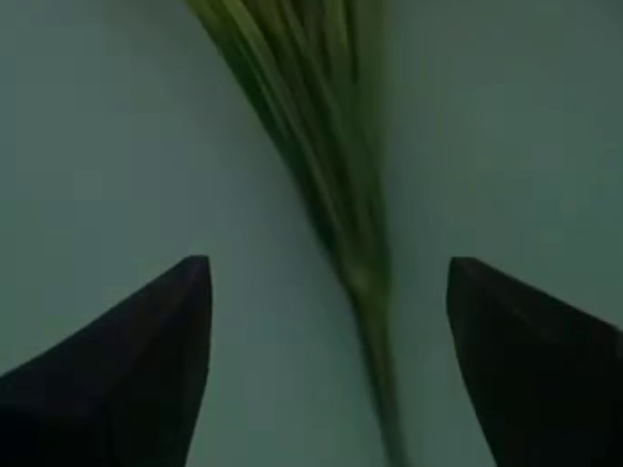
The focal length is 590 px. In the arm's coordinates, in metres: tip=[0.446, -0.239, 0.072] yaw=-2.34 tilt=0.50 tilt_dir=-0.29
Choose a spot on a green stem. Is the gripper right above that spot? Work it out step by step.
Green stem: pixel (368, 326)
Where the gripper would land: (369, 262)
Error right in the picture ≈ 0.000 m
Error up in the picture ≈ -0.018 m
Picture right, in the arm's axes = (cos(yaw), sin(yaw)) = (cos(-2.34), sin(-2.34)) = (-0.696, -0.718)
Picture up, in the arm's axes = (-sin(yaw), cos(yaw)) = (0.718, -0.696)
Move = error right × picture right + error up × picture up = 0.000 × (-0.696, -0.718) + (-0.018) × (0.718, -0.696) = (-0.013, 0.013) m
Target = tip + move = (0.446, -0.239) + (-0.013, 0.013) = (0.433, -0.226) m
Distance to move = √((-0.013)² + 0.013²) = 0.018 m
Lined up (within 0.02 m)? 0.018 < 0.02, so yes
